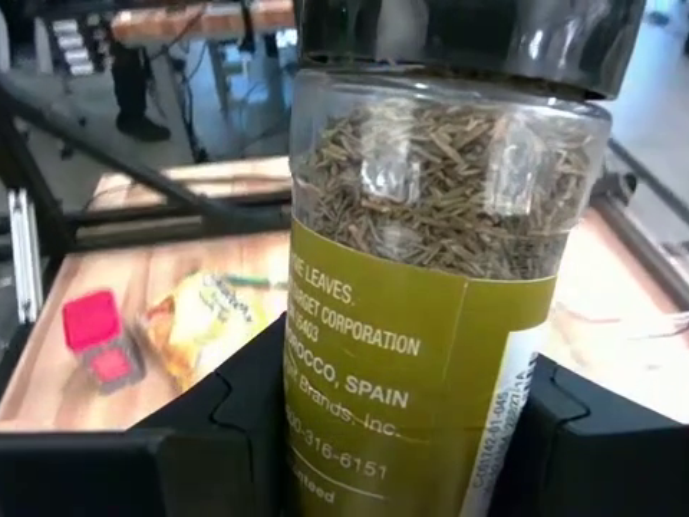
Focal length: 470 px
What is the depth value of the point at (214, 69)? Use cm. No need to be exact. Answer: 249 cm
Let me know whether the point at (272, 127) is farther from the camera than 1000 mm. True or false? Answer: true
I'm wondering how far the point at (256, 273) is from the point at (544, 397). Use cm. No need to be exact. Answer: 53 cm
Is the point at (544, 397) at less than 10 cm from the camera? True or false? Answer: true
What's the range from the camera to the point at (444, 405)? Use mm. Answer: 63 mm
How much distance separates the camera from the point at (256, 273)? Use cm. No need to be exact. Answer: 58 cm
